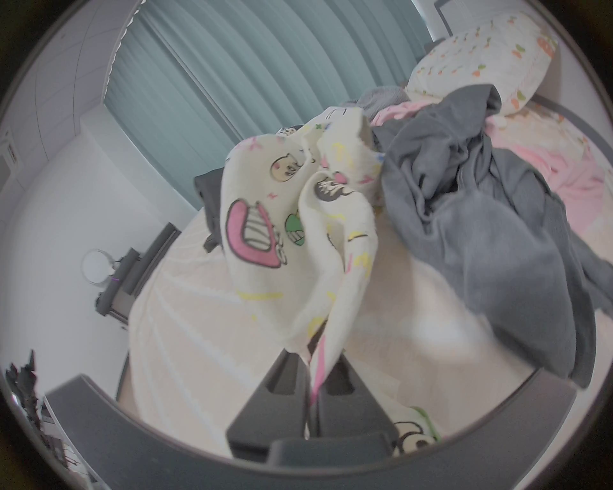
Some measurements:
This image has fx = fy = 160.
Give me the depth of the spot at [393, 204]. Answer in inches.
4.3 inches
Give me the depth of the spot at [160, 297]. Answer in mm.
449 millimetres
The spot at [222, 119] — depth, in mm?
1185 millimetres
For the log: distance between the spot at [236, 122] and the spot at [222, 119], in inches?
6.1 inches
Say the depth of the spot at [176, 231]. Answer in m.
2.126 metres
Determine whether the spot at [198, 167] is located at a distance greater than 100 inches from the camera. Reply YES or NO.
NO
